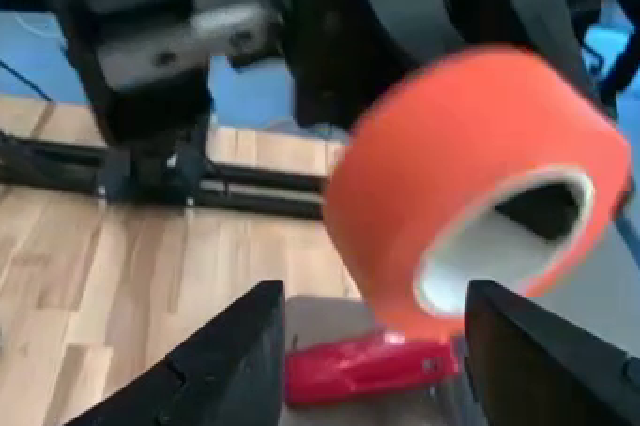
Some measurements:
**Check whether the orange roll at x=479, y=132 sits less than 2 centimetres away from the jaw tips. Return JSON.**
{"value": false}

